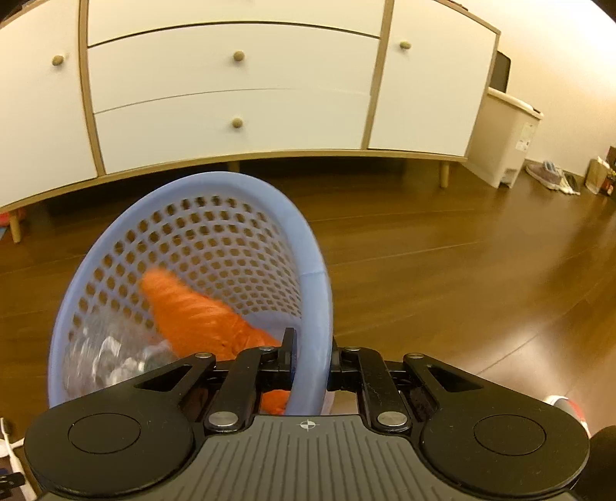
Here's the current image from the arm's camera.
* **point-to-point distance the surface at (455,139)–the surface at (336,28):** 52 centimeters
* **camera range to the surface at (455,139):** 74 centimeters
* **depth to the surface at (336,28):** 47 centimeters
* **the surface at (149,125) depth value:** 49 centimeters
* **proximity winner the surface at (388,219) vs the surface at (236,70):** the surface at (236,70)
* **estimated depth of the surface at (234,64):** 48 centimeters
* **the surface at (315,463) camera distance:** 4 centimeters
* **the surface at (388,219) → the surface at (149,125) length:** 64 centimeters
